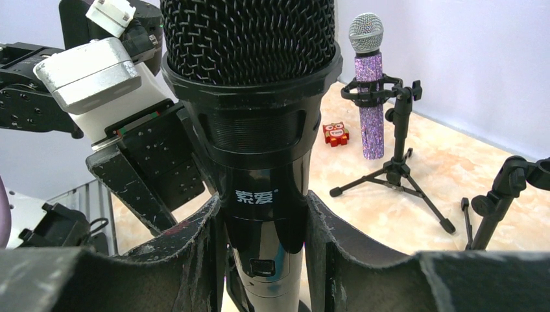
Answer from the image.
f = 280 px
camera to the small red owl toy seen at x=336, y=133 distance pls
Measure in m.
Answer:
0.64 m
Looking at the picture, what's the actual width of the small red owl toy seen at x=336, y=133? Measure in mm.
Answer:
54 mm
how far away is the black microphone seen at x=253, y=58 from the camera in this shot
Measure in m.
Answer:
0.07 m
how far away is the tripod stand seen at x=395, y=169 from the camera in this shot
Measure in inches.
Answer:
18 in
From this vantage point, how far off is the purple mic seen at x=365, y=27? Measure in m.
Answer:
0.40 m
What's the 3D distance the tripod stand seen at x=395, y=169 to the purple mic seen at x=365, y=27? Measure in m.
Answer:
0.22 m
